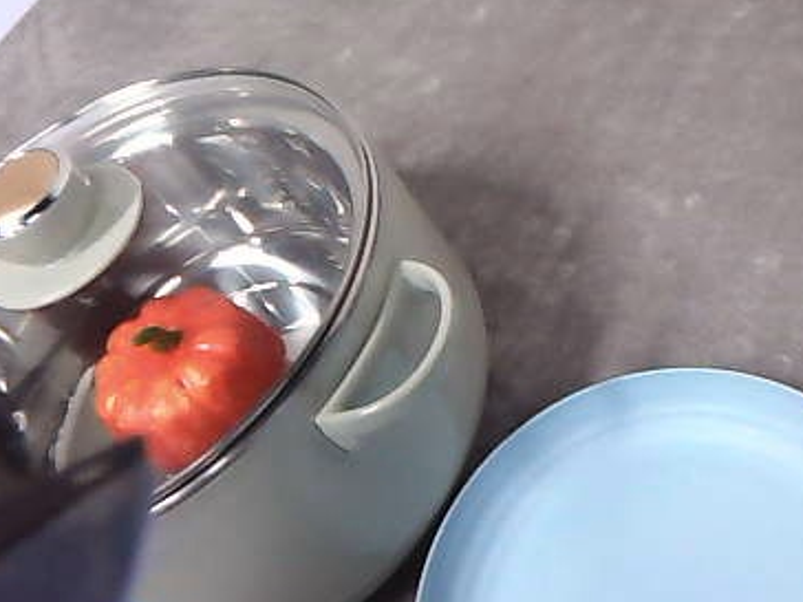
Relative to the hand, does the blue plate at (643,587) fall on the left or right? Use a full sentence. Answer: Relative to the end effector, the blue plate at (643,587) falls on the right.
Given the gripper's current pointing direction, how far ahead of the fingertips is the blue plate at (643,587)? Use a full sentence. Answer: Moving straight along its axis, the tool tip reaches the level of the blue plate at (643,587) after 8.1 in.
